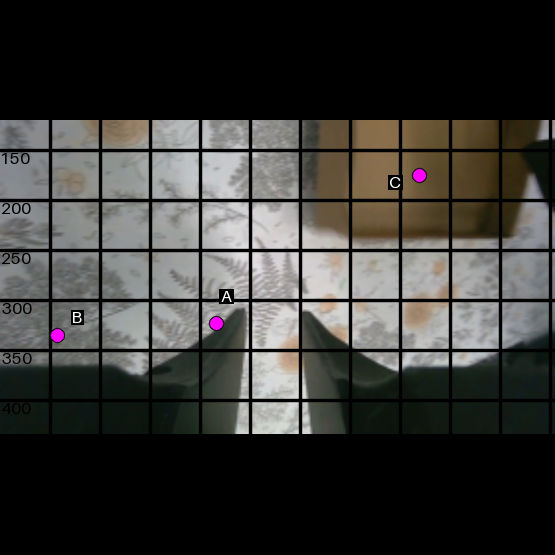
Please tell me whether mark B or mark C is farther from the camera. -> mark C
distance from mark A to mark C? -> 9.2 in
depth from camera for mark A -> 9.4 in
